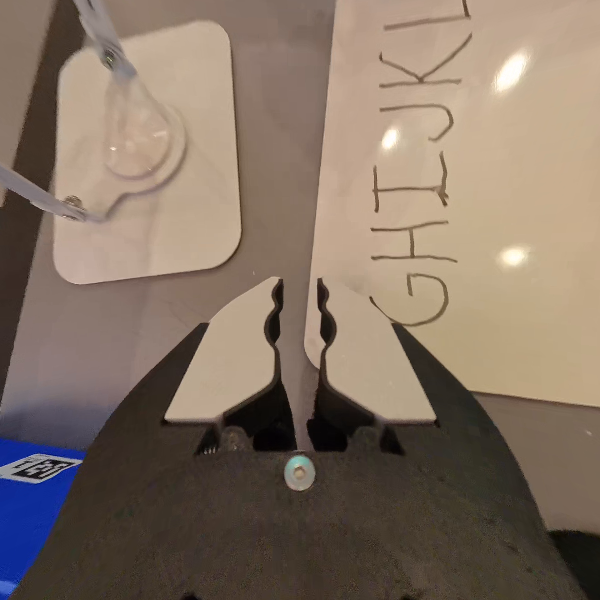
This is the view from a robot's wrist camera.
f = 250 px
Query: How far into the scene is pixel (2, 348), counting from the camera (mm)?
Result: 219 mm
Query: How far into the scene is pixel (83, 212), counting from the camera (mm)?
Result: 198 mm
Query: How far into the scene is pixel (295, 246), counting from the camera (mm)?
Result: 194 mm
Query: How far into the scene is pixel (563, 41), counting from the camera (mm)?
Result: 182 mm
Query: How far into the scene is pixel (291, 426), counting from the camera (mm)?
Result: 179 mm
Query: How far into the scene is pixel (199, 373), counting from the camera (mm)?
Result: 74 mm
